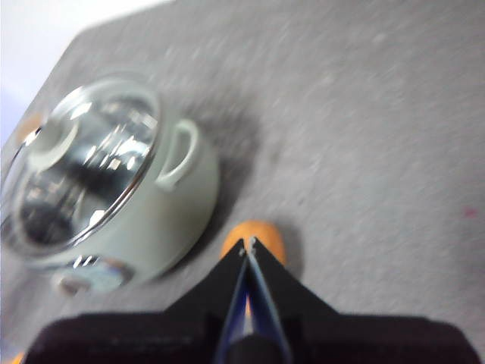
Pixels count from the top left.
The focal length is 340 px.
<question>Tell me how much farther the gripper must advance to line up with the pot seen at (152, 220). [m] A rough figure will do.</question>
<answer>0.19</answer>
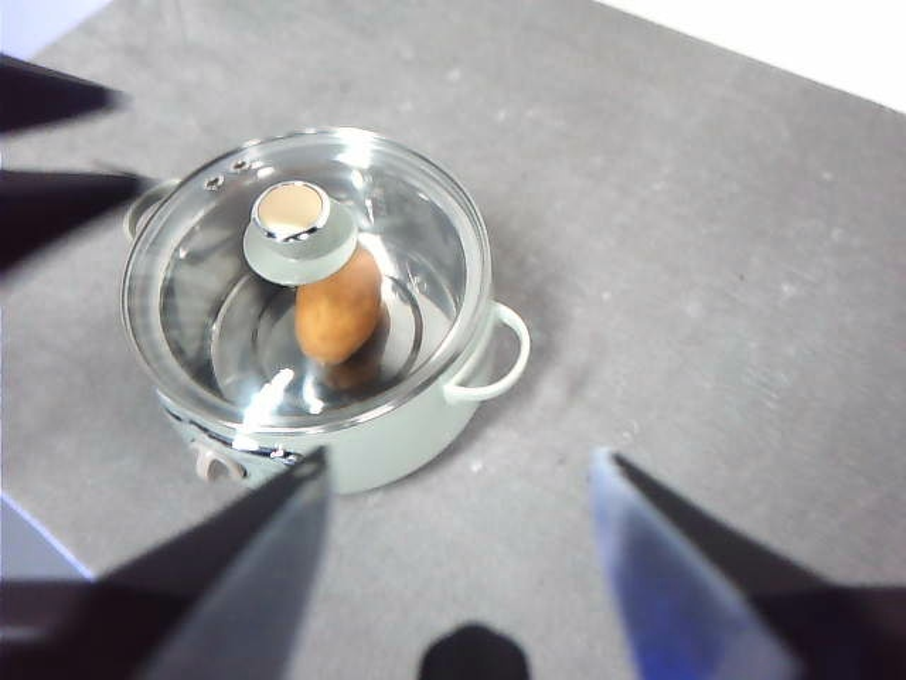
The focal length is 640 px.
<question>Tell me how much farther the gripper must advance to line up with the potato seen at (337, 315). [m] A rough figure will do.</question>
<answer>0.30</answer>
